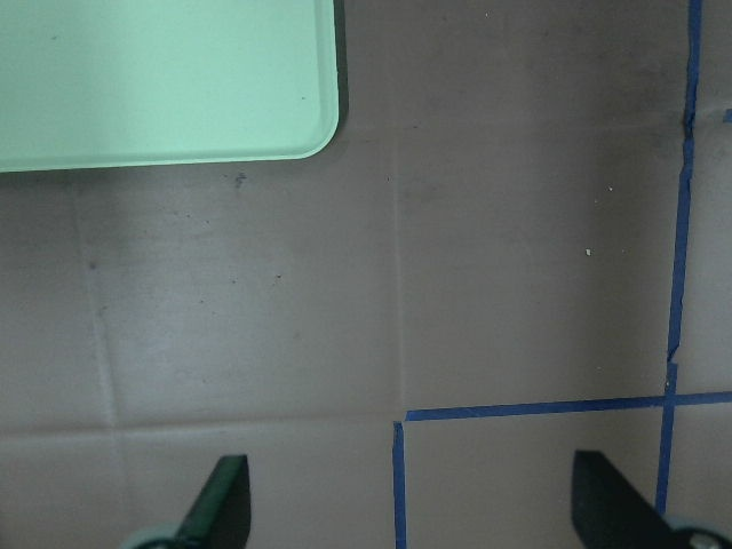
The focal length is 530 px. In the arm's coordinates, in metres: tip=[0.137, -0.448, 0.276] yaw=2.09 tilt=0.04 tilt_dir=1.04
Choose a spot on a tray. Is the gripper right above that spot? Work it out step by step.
Tray: pixel (172, 80)
Going straight down, the gripper lands at: (378, 299)
Error right in the image: about -0.151 m
Error up in the image: about 0.171 m
Image right, in the arm's axes = (cos(yaw), sin(yaw)) = (cos(2.09), sin(2.09)) = (-0.496, 0.868)
Image up, in the arm's axes = (-sin(yaw), cos(yaw)) = (-0.868, -0.496)
Move = error right * image right + error up * image up = -0.151 * (-0.496, 0.868) + 0.171 * (-0.868, -0.496) = (-0.074, -0.216) m
Target = tip + move = (0.137, -0.448) + (-0.074, -0.216) = (0.063, -0.664) m
Distance to move = sqrt((-0.074)^2 + (-0.216)^2) = 0.228 m
Lined up (within 0.02 m)? 0.228 >= 0.02, so no
